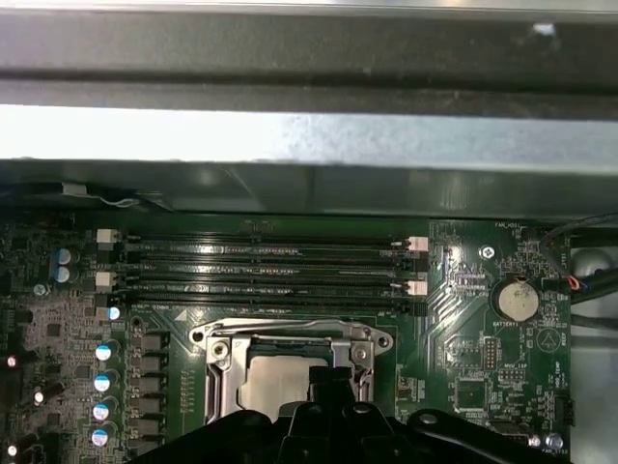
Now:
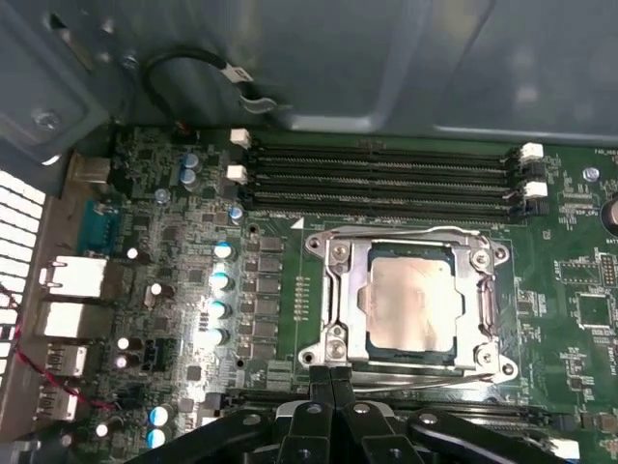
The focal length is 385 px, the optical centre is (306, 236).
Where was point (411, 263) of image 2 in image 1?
[289, 360]
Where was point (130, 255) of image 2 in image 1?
[10, 364]
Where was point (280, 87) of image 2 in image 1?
[137, 191]
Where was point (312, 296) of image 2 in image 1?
[197, 388]
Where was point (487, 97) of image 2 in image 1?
[360, 201]
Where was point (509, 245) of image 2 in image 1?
[394, 331]
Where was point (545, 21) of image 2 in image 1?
[382, 183]
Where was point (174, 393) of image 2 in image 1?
out of view
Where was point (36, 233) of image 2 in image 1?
out of view
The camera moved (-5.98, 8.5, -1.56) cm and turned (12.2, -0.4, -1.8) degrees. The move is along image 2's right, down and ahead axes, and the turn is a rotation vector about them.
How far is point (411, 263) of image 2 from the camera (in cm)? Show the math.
Same point in image 1: (289, 360)
Lens distortion: small
Without the rotation = (289, 360) rotated by (-12.2, 0.4, 1.8) degrees = (284, 458)
Disparity in y = 458 - 263 = 195 px
Pixels from centre = 458 - 236 = 222 px
Depth = (focal length * move down - pixels from centre * move ahead) / disparity = (385 * 8.5 - 222 * (-1.56)) / 195 = (3272.5 - (-346.32)) / 195 = 3618.82 / 195 = 18.6 cm
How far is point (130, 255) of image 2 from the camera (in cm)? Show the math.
Same point in image 1: (10, 364)
Lens distortion: small
Without the rotation = (10, 364) rotated by (-12.2, 0.4, 1.8) degrees = (-20, 452)
Disparity in y = 452 - 255 = 197 px
Pixels from centre = 452 - 236 = 216 px
Depth = (focal length * move down - pixels from centre * move ahead) / disparity = (385 * 8.5 - 216 * (-1.56)) / 197 = (3272.5 - (-336.96)) / 197 = 3609.46 / 197 = 18.3 cm
